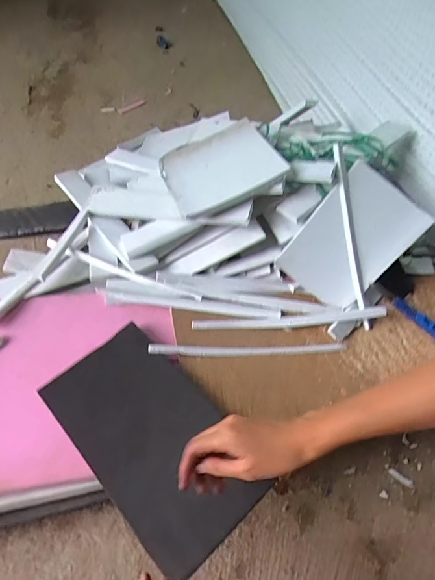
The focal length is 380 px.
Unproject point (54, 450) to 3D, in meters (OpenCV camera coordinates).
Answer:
(-0.193, 0.190, 0.450)

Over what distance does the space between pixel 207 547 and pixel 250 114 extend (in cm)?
150.4

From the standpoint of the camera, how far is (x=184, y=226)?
0.62 meters

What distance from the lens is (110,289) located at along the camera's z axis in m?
0.59

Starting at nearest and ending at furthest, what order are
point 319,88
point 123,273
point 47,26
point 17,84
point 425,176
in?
point 123,273 → point 425,176 → point 319,88 → point 17,84 → point 47,26

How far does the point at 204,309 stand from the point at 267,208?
194 millimetres

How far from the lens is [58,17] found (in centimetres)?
141.4

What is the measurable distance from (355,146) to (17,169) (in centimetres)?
73.1

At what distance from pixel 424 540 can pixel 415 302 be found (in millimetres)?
337

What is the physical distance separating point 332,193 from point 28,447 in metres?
0.55

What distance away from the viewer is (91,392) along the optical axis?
490 mm

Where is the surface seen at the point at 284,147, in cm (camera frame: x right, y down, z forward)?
(12.0, -25.7, 68.1)

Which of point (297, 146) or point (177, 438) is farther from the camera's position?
point (297, 146)

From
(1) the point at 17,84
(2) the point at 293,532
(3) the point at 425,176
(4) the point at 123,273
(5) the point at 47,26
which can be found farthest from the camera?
(5) the point at 47,26

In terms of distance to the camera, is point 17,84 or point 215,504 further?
point 17,84

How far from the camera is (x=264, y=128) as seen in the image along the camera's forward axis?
0.68 metres

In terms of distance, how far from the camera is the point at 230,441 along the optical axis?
13.89 inches

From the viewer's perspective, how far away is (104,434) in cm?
46.1

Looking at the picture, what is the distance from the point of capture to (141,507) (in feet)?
1.37

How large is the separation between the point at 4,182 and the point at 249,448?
2.647ft

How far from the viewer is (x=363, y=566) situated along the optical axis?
0.49m

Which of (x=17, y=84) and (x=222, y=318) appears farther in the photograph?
(x=17, y=84)

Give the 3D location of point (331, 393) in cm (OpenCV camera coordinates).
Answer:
(15.6, 14.2, 51.9)
